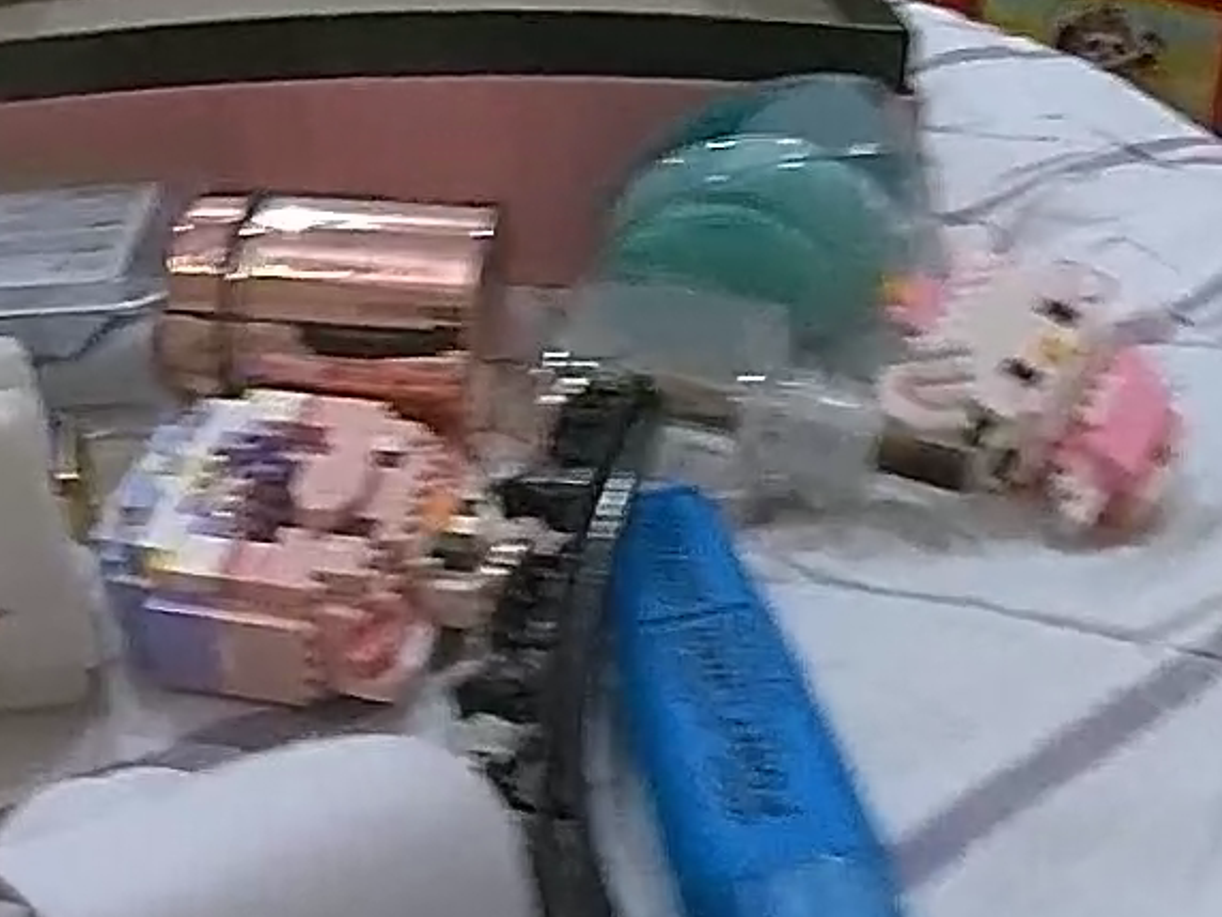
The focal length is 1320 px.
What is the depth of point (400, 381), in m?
0.21
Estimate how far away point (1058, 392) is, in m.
0.20
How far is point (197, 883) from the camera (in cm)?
10.9
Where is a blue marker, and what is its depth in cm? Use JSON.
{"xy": [778, 862], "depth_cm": 14.6}
